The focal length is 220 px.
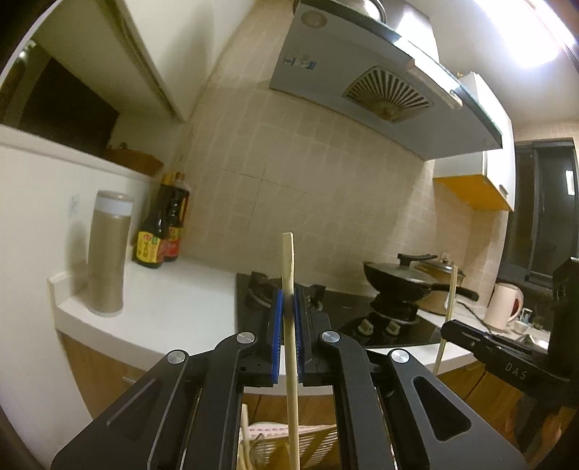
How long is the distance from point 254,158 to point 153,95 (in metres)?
0.470

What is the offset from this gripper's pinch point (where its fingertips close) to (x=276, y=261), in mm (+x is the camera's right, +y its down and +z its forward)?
(-54, 52, 785)

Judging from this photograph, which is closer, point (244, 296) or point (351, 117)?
point (244, 296)

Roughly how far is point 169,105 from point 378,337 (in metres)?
0.956

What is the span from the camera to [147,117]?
0.689m

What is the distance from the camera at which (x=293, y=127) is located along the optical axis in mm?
854

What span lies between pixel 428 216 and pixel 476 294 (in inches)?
29.75

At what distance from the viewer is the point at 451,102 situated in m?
0.448

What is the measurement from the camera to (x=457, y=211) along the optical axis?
112.9 centimetres

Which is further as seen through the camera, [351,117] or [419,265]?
[419,265]

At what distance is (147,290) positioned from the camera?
1.401ft

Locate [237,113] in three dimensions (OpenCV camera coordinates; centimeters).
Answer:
(-21.3, -52.4, 79.7)

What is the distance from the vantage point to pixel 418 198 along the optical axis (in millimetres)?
1037

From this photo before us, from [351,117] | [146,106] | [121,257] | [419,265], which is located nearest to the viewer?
[121,257]

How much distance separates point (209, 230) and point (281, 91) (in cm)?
66.9

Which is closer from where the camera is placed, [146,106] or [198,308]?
[198,308]

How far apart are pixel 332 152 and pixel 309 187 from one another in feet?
0.633

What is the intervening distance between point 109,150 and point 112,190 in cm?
29.5

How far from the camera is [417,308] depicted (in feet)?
2.286

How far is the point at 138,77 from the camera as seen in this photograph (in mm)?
367

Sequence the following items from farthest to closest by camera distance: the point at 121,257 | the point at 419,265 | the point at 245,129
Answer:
the point at 419,265, the point at 245,129, the point at 121,257

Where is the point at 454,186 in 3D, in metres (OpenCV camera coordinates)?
(0.963, -0.314, 1.011)

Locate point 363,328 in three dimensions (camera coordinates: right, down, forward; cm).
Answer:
(18.6, 22.1, 50.8)

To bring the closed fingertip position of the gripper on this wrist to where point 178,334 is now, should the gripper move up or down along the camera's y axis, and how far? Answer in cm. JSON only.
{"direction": "down", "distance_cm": 12.7}

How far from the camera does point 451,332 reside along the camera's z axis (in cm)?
14.5

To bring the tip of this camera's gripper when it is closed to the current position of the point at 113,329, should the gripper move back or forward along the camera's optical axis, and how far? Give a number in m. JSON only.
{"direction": "forward", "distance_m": 0.121}

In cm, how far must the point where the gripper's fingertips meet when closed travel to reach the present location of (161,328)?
31.4
